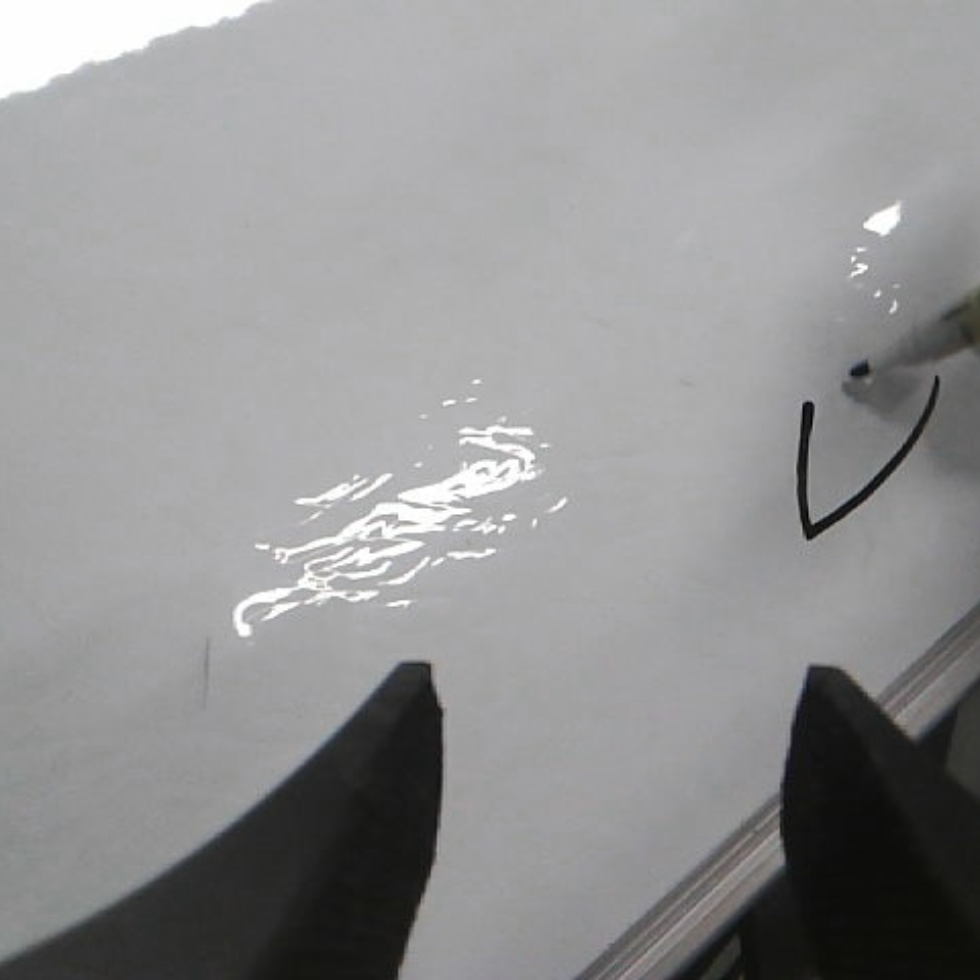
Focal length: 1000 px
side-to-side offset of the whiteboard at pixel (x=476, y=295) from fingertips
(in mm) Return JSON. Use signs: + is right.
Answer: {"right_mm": -34}
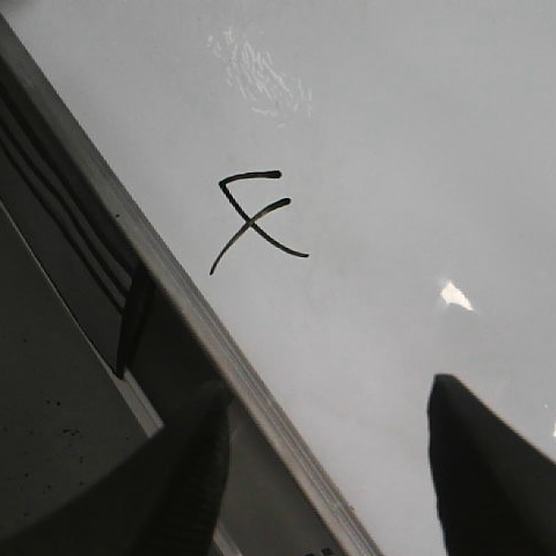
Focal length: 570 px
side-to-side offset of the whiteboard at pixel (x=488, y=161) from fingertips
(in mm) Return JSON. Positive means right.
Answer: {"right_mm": 88}
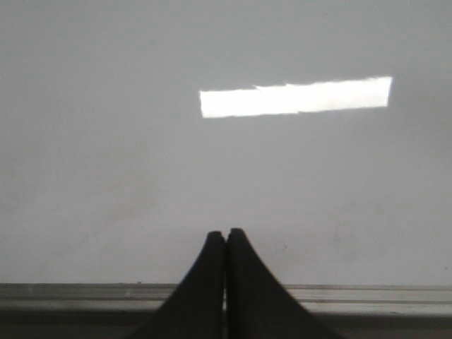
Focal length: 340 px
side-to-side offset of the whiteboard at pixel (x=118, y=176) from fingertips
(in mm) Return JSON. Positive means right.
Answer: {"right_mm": -87}
